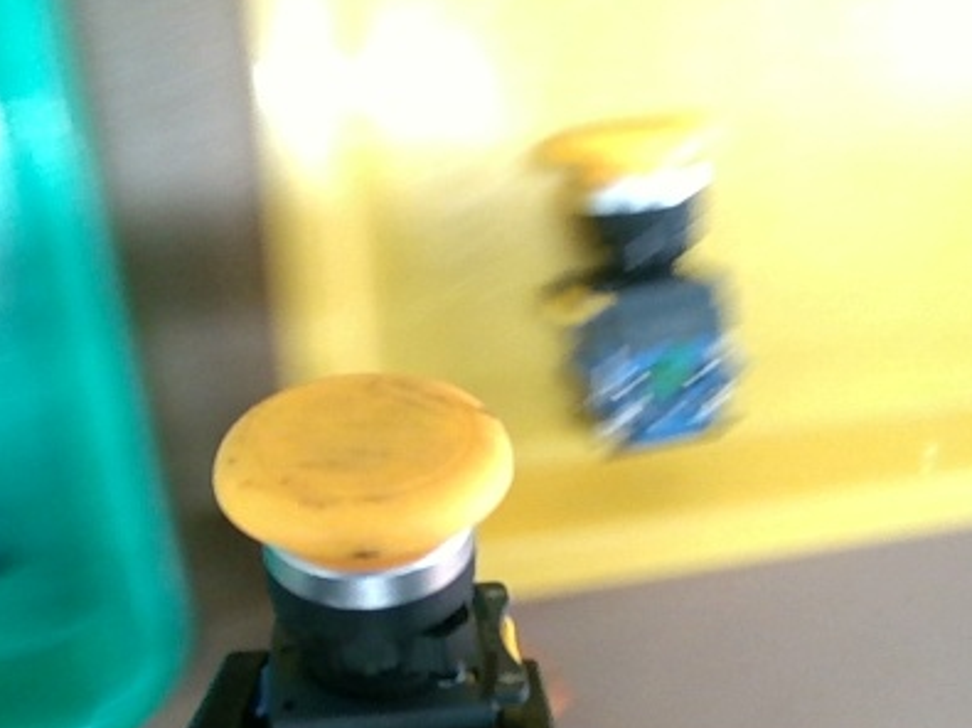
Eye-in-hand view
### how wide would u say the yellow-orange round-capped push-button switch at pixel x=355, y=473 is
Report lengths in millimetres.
38 millimetres

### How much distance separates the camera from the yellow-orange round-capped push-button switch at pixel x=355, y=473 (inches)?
5 inches

